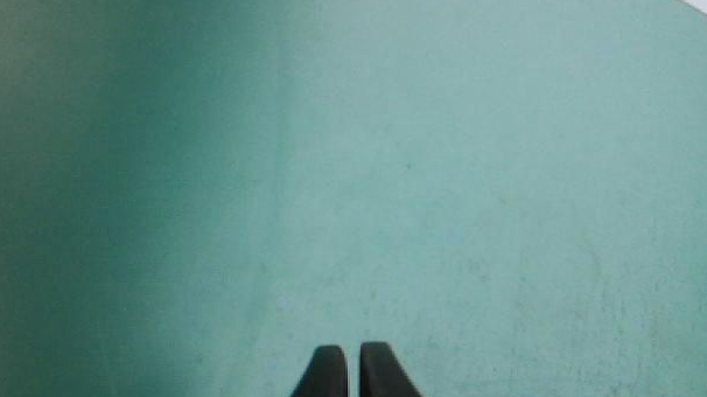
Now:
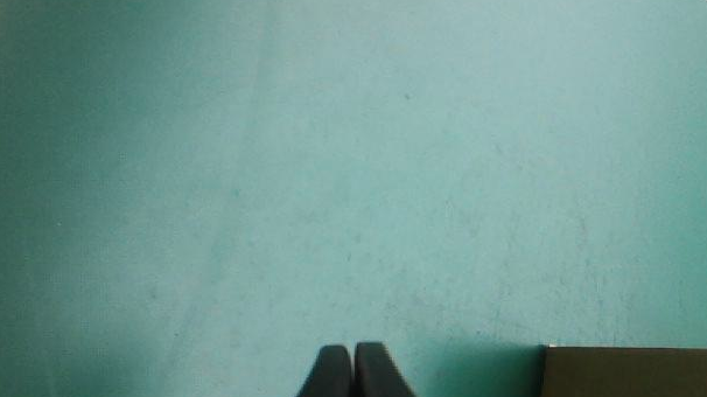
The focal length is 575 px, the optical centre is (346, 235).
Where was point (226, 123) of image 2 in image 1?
[252, 211]
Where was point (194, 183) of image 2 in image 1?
[228, 264]
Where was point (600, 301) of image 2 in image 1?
[620, 330]
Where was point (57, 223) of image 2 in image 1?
[123, 309]
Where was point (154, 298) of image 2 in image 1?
[201, 362]
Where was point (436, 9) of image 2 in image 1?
[431, 85]
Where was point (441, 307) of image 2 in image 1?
[456, 349]
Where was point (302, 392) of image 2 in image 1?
on the gripper
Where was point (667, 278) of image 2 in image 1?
[694, 301]
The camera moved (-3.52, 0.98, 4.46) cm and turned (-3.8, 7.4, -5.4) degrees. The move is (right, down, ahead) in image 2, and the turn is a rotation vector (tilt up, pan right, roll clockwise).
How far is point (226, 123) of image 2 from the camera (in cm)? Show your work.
Same point in image 1: (252, 211)
Lens distortion: small
Corrected for the turn = (252, 211) rotated by (3.8, -7.4, 5.4) degrees = (178, 159)
Parallax in x = 178 − 226 = -48 px
Pixels from centre = 178 − 346 = -168 px
Depth = (focal length × move right − pixels from centre × move ahead) ÷ parallax = (575 × (-3.52) − (-168) × 4.46) ÷ (-48) = (-2024 − (-749.28)) ÷ (-48) = -1274.72 ÷ (-48) = 26.6 cm
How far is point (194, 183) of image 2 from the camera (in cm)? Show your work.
Same point in image 1: (228, 264)
Lens distortion: small
Corrected for the turn = (228, 264) rotated by (3.8, -7.4, 5.4) degrees = (148, 211)
Parallax in x = 148 − 194 = -46 px
Pixels from centre = 148 − 346 = -198 px
Depth = (focal length × move right − pixels from centre × move ahead) ÷ parallax = (575 × (-3.52) − (-198) × 4.46) ÷ (-46) = (-2024 − (-883.08)) ÷ (-46) = -1140.92 ÷ (-46) = 24.8 cm
